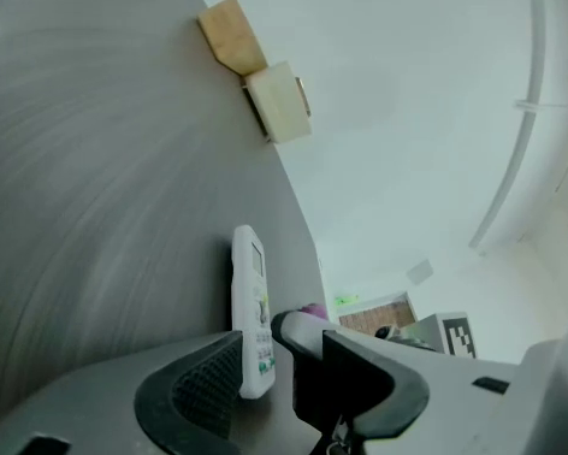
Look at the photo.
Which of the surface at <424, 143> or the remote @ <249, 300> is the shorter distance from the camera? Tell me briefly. Should be the remote @ <249, 300>.
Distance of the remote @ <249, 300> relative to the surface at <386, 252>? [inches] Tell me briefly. Looks like 48 in.
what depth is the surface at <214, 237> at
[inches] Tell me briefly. It's roughly 5 in from the lens.
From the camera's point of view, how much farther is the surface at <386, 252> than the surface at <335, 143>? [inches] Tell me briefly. About 19 in.
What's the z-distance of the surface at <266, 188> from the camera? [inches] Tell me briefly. That's 14 in.
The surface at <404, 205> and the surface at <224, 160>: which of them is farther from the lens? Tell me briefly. The surface at <404, 205>, I'd say.
